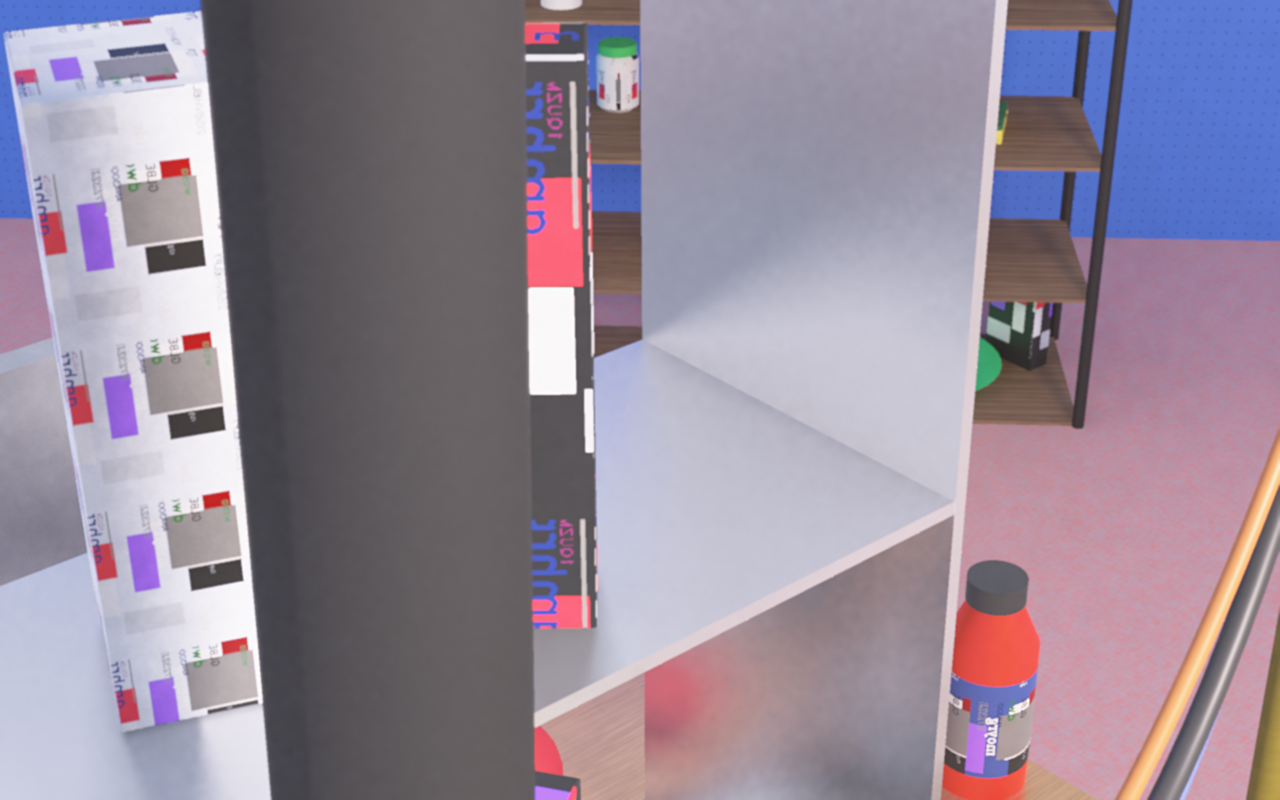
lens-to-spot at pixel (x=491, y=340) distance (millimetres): 419
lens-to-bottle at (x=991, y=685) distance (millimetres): 973
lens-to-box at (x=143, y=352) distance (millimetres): 563
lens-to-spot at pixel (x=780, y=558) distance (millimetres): 704
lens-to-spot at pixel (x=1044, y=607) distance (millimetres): 2427
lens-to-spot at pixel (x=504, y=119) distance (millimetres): 402
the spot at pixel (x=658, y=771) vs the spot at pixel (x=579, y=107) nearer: spot at pixel (x=579, y=107)
